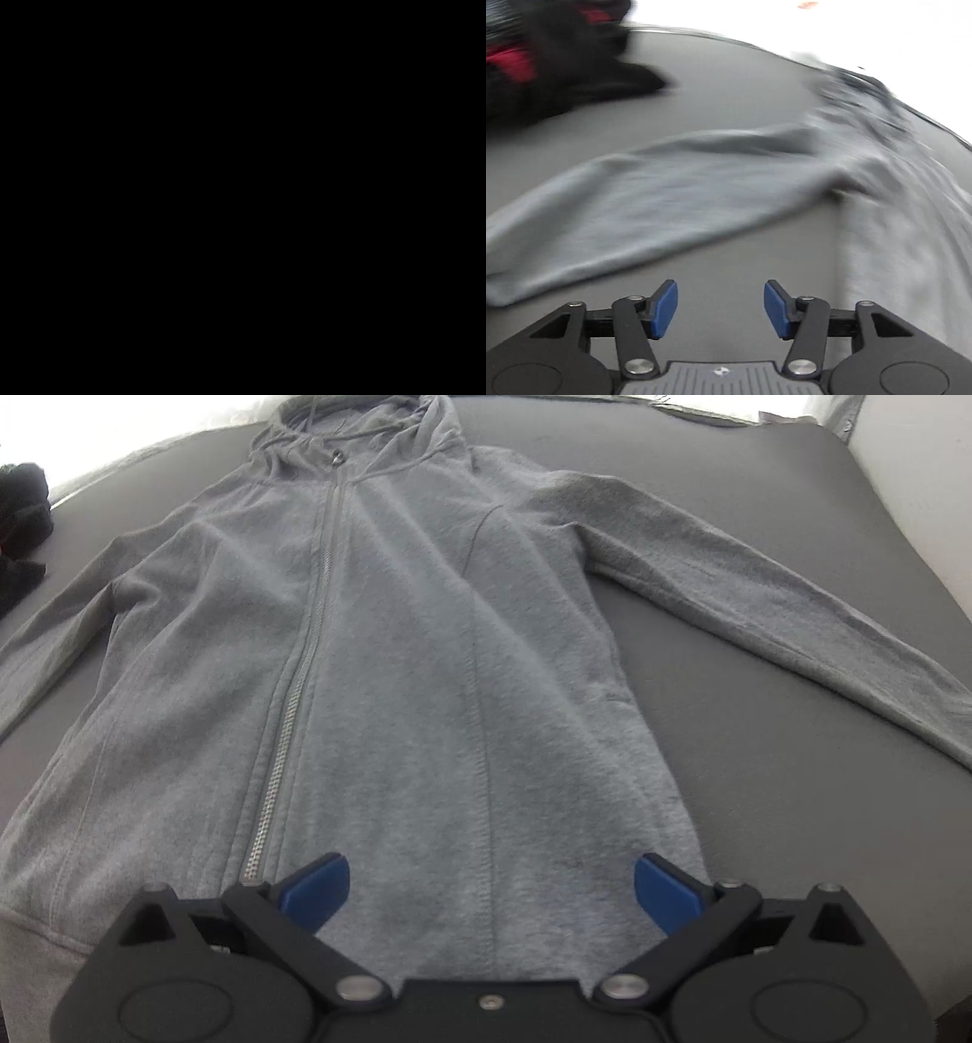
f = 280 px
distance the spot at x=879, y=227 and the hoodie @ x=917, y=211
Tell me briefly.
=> Around 10.5 cm, point to point.
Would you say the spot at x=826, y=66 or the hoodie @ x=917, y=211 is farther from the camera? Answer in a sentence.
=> It's the spot at x=826, y=66.
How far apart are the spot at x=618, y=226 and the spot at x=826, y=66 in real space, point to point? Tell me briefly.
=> ~61.9 cm
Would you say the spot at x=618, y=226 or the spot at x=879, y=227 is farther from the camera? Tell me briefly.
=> The spot at x=879, y=227, I'd say.
